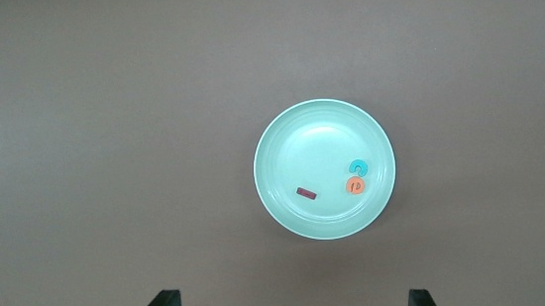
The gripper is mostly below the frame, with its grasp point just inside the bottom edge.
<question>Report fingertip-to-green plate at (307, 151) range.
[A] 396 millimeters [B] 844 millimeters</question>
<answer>[A]</answer>
